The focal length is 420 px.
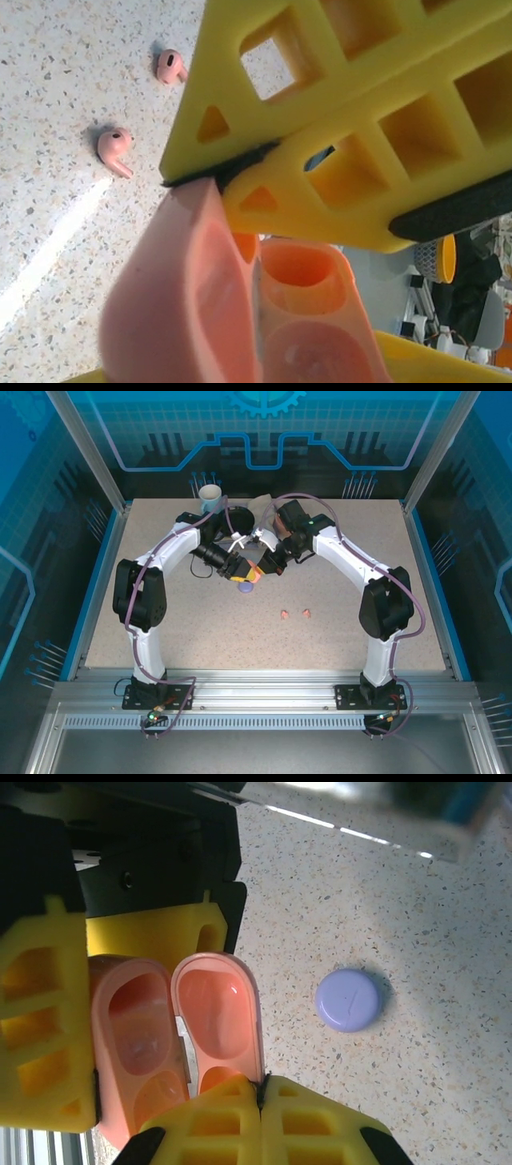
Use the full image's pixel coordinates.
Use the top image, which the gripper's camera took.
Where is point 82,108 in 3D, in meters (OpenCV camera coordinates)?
(-0.098, -0.047, 0.244)

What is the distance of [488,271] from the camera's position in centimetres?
158.3

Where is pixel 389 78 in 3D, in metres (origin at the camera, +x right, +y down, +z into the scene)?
(0.018, -0.015, 0.054)

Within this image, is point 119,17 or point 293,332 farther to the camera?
point 119,17

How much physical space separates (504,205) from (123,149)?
0.23 metres

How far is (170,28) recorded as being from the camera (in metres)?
0.30

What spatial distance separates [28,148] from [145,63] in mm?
96

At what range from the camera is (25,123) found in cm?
21.9

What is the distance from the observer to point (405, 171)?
59 mm

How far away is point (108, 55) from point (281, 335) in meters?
0.24

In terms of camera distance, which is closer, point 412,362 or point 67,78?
point 412,362

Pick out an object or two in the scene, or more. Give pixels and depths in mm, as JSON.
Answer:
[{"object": "open salmon-pink charging case", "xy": [269, 359], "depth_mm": 64}]

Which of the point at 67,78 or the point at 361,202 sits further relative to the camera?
the point at 67,78

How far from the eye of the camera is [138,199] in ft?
0.91

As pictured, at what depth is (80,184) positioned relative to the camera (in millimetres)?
244

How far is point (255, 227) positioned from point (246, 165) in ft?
0.04

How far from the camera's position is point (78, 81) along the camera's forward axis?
0.24m

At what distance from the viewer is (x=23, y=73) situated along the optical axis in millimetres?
218
